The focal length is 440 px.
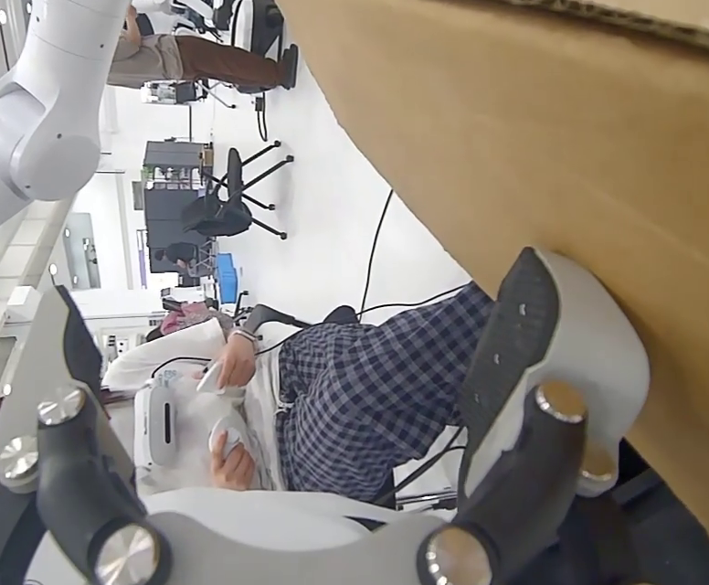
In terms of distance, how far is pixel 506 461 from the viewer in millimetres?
75

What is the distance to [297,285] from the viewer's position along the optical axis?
2.949 m

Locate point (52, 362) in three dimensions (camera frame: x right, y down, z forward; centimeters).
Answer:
(-6.4, 1.5, 8.7)

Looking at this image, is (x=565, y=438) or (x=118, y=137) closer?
(x=565, y=438)

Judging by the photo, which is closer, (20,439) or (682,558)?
(20,439)

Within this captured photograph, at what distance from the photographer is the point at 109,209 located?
17.080 ft

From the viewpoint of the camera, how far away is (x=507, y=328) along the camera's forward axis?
3.90 inches

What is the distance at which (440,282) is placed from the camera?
4.888ft

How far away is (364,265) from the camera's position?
2022mm

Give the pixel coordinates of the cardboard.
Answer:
(658, 116)

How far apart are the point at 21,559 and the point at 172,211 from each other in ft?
13.423

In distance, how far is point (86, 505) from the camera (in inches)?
2.49

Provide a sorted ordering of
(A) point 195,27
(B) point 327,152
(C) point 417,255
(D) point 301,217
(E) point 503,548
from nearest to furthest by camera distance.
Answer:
(E) point 503,548
(C) point 417,255
(B) point 327,152
(D) point 301,217
(A) point 195,27

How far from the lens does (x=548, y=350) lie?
84 millimetres

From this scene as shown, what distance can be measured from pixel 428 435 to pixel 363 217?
57.03 inches

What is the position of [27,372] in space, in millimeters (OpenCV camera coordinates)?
(-69, 17, 86)

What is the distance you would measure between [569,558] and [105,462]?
84mm

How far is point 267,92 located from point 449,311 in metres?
3.242
